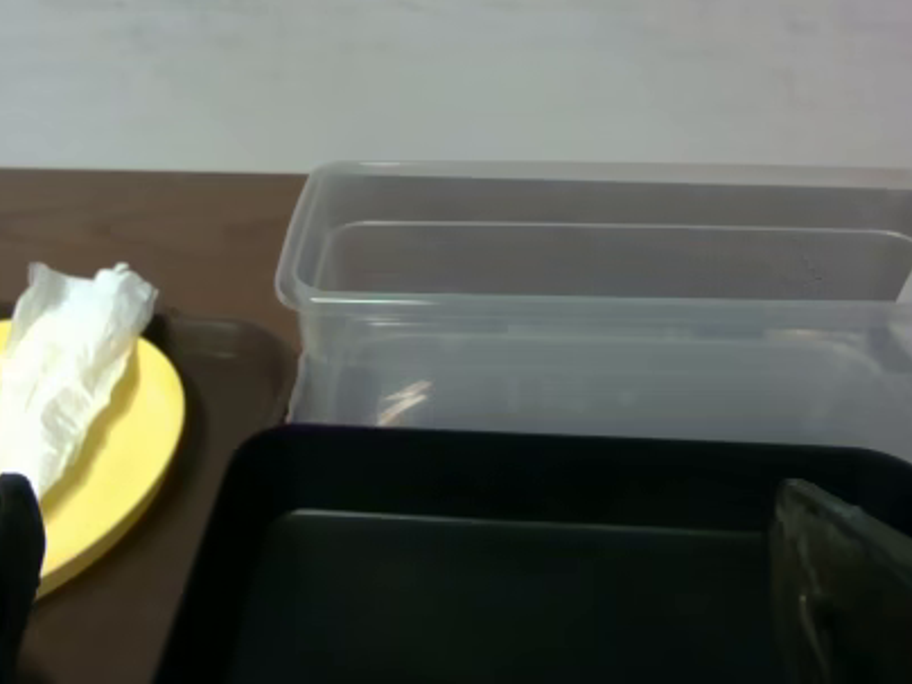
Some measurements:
Input: What's the approach-axis offset to the plate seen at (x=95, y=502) from the fingertips (cm)? Tell me briefly.
Output: About 16.5 cm along the axis.
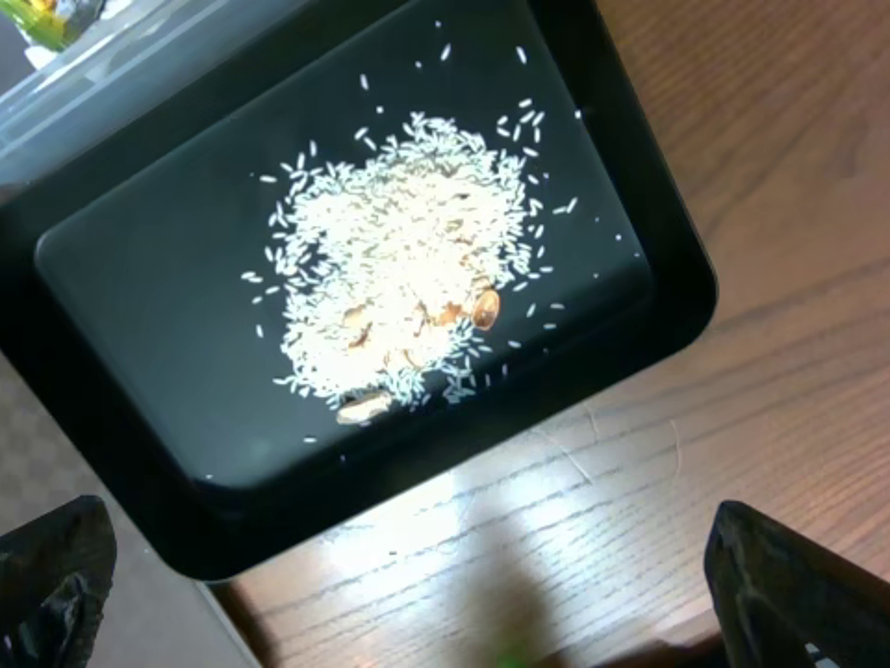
Input: What's the approach-axis offset to the black tray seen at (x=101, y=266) from the fingertips (cm)? Tell me briefly.
Output: About 19.1 cm along the axis.
